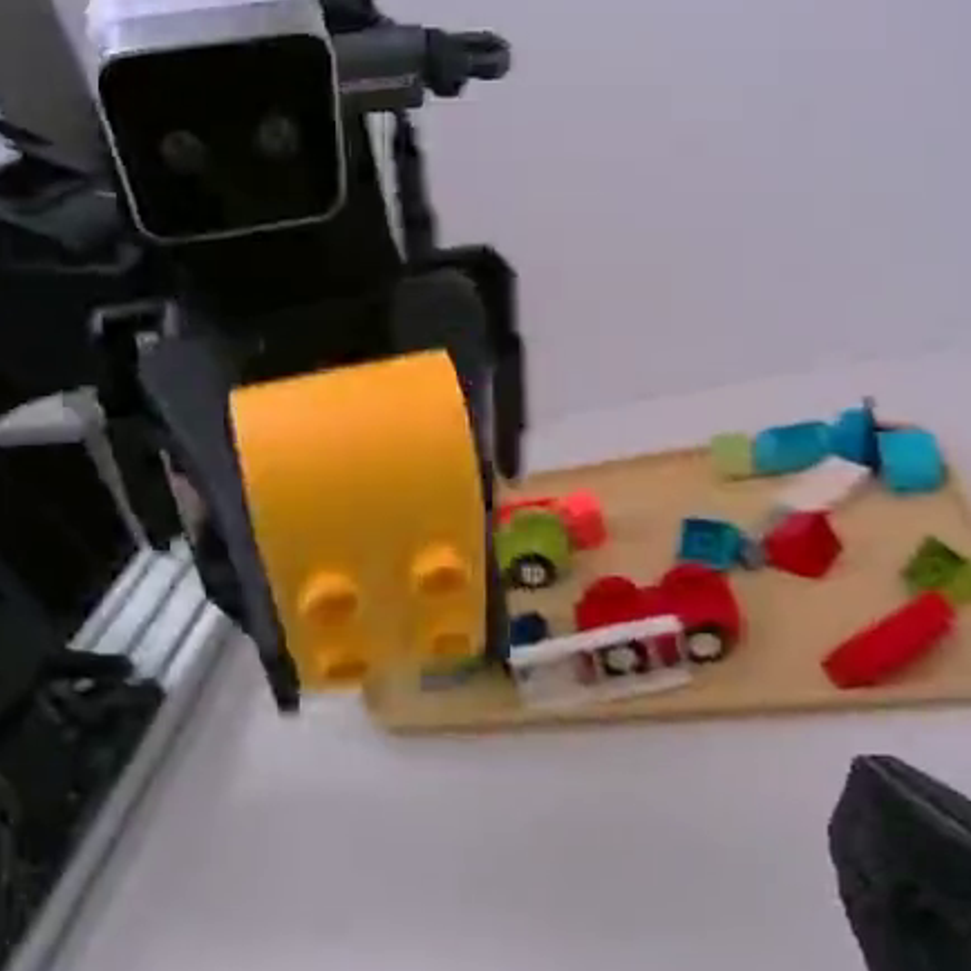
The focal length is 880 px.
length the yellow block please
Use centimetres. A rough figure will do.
I'd put the yellow block at 5 centimeters.
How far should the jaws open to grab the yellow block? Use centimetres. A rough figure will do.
That'd be about 3 centimeters.
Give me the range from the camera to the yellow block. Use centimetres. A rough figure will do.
12 centimeters.
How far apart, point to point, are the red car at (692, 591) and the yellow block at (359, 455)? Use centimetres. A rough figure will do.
Around 44 centimeters.
